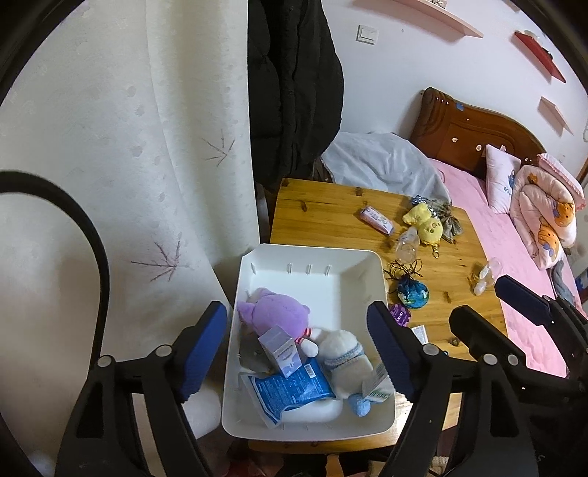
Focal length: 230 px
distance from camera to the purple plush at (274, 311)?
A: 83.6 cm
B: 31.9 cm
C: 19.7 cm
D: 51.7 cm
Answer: B
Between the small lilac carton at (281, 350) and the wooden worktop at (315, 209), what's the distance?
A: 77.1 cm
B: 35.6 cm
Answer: B
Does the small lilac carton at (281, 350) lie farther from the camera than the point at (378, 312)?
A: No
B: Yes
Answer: B
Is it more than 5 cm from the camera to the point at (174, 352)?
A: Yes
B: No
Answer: A
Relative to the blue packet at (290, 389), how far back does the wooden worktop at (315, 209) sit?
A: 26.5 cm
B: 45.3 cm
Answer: A
